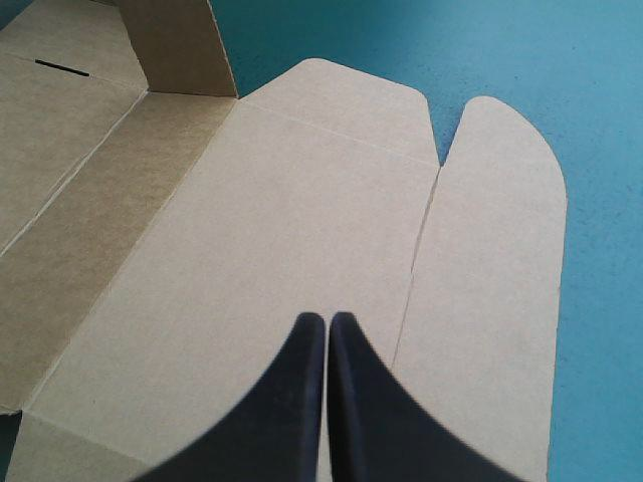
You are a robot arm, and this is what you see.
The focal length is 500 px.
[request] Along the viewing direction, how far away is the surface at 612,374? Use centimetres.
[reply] 31.5 centimetres.
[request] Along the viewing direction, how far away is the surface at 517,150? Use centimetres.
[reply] 42.9 centimetres.
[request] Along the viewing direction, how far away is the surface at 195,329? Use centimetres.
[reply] 31.7 centimetres.
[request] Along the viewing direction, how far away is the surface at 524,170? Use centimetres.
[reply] 41.6 centimetres.
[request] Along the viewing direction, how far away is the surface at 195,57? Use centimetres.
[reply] 41.7 centimetres.
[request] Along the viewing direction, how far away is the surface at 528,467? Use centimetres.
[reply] 27.9 centimetres.
